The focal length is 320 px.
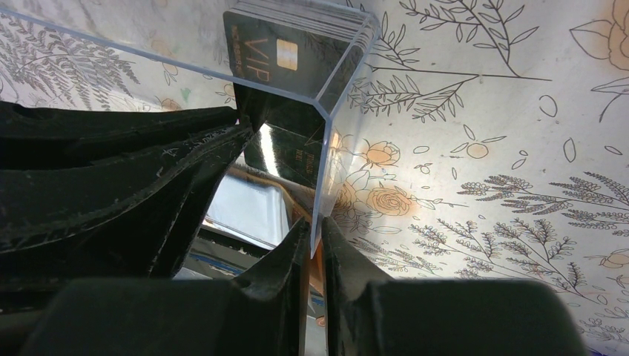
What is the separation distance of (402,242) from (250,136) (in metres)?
0.14

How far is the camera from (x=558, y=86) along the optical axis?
0.12 m

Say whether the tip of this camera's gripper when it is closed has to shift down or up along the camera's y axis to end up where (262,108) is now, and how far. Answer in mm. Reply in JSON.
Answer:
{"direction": "up", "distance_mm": 51}

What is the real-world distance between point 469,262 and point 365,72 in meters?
0.15

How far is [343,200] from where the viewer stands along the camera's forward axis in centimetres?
21.7

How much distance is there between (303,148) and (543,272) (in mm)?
167

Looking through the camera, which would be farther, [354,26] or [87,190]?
[354,26]

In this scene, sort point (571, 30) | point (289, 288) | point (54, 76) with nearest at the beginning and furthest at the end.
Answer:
point (289, 288) → point (571, 30) → point (54, 76)

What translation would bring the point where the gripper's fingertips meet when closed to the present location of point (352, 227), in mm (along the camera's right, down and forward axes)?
(27, 15, 87)

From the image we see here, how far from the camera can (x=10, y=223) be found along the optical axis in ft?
0.20

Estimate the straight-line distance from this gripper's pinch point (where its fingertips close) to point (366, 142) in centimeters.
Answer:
5.3

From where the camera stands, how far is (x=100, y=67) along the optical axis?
208 millimetres

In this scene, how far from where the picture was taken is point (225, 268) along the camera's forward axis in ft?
1.35

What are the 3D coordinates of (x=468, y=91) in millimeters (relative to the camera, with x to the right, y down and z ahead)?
(62, -37, 130)

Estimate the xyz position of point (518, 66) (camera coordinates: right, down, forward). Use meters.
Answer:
(0.074, -0.042, 0.117)

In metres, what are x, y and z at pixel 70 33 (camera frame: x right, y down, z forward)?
(-0.145, -0.087, 0.187)

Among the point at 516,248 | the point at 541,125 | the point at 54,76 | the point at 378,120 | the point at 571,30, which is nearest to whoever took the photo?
the point at 571,30

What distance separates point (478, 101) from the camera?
0.13 metres

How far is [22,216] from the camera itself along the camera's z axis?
65 mm

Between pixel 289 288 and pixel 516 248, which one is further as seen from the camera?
pixel 516 248

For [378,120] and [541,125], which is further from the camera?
[378,120]

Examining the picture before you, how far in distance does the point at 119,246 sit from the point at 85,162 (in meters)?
0.03

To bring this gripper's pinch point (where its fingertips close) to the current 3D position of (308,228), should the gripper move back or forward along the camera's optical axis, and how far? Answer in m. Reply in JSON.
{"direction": "back", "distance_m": 0.020}

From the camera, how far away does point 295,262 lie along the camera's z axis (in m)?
0.09

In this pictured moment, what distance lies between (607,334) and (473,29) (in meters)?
0.23

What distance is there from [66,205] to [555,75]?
0.512ft

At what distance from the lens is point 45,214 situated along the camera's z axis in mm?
68
